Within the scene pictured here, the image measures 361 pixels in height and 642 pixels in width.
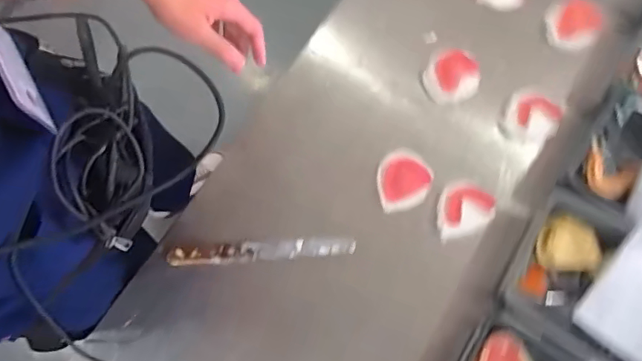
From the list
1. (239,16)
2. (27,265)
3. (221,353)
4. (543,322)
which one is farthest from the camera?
(221,353)

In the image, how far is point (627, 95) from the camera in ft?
2.23

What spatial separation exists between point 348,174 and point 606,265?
1.301ft

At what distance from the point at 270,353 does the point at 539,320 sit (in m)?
0.35

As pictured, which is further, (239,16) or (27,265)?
(239,16)

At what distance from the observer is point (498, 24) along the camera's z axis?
2.964 ft

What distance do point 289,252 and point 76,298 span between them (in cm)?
25.7

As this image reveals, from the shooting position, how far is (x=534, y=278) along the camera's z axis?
697 mm

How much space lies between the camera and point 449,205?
2.327 feet

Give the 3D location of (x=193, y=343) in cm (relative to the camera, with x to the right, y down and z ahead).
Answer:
(-17.4, 22.3, 72.6)

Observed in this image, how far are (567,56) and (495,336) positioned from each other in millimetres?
473

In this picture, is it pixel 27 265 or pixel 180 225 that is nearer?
pixel 27 265

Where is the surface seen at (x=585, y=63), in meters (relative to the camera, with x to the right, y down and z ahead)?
(0.420, -0.186, 0.844)

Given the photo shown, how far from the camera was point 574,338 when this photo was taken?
0.63 m

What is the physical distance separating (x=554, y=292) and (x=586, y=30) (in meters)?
0.38

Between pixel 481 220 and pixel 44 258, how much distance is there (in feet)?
1.69

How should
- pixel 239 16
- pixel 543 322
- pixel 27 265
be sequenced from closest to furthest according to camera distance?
pixel 27 265
pixel 239 16
pixel 543 322

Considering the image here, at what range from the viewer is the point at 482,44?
0.91 m

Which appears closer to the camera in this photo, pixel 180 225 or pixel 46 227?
pixel 46 227

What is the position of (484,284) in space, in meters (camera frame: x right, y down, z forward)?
(0.221, 0.141, 0.721)

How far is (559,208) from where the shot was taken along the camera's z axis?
677 mm

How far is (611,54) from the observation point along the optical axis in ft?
2.70

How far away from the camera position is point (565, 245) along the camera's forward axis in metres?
0.66
